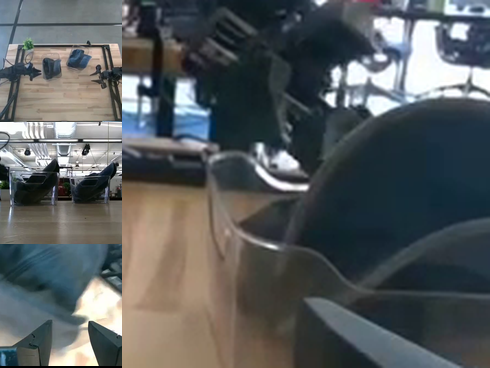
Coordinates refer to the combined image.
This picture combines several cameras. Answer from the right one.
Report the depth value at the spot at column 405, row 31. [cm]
The camera is 417.4 centimetres from the spot at column 405, row 31.
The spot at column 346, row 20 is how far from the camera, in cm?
The spot at column 346, row 20 sits about 57.8 centimetres away.
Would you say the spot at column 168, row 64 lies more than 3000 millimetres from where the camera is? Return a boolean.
false
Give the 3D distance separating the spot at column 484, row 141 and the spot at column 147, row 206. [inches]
They're about 15.2 inches apart.
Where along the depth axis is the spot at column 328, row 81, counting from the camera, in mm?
Looks like 598 millimetres.
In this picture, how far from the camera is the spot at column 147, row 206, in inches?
I'd say 26.7 inches.
